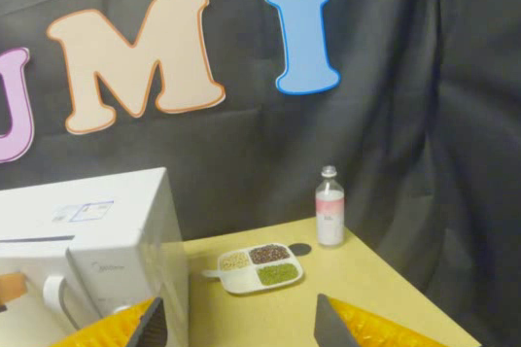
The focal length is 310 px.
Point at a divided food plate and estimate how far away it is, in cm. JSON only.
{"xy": [258, 268], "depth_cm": 57.8}
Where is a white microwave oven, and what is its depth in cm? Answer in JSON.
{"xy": [85, 234], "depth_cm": 30.0}
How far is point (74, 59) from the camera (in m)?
0.564
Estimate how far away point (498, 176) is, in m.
0.597
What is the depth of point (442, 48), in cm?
66.5
